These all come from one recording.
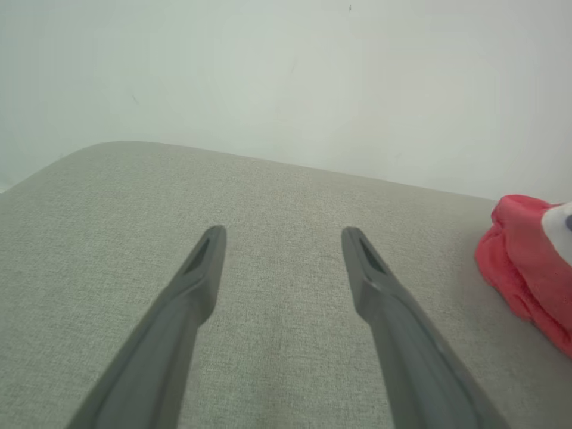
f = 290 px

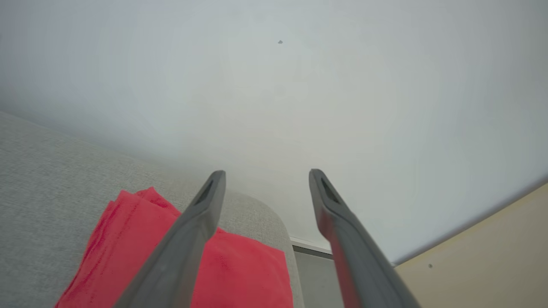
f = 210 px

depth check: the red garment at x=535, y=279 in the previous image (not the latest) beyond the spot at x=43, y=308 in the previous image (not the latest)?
Yes.
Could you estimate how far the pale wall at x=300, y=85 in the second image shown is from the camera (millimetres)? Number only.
384
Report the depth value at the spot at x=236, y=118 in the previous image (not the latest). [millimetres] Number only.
603
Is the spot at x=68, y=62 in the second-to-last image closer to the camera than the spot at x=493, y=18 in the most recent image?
No.
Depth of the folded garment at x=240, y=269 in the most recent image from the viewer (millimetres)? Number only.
224
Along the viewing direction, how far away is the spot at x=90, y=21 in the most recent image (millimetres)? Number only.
279
